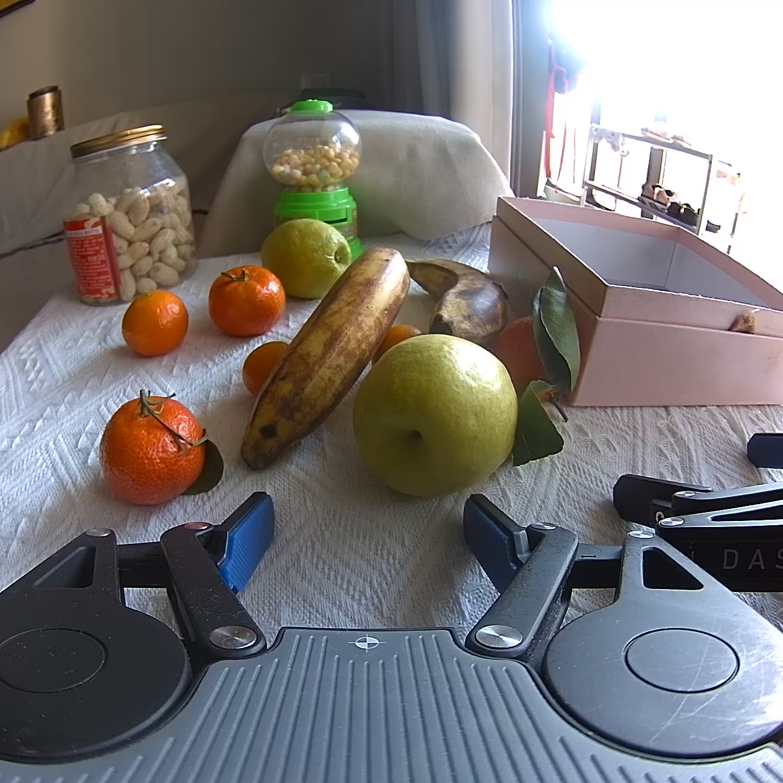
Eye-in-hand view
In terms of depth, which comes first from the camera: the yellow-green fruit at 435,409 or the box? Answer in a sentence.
It looks like the yellow-green fruit is nearer.
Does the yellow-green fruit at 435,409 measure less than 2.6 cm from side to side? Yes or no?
no
